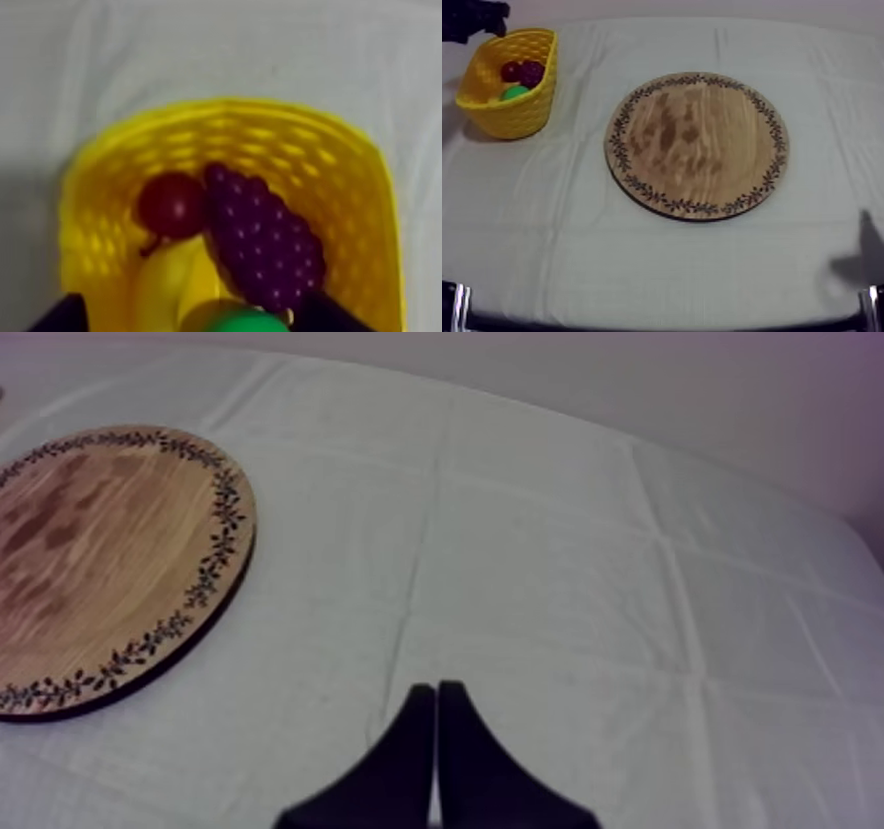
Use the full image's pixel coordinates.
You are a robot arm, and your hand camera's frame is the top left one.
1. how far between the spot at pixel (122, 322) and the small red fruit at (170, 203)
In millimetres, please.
91 mm
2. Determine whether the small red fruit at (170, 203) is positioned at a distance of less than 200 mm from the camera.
no
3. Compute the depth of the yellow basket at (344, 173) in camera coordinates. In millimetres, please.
261 mm
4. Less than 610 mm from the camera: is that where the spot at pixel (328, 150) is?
yes
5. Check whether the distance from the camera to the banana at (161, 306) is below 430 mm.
yes
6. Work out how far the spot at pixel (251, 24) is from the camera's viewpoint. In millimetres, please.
384 mm
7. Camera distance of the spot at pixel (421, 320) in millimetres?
328 mm
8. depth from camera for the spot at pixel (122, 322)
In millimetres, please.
275 mm
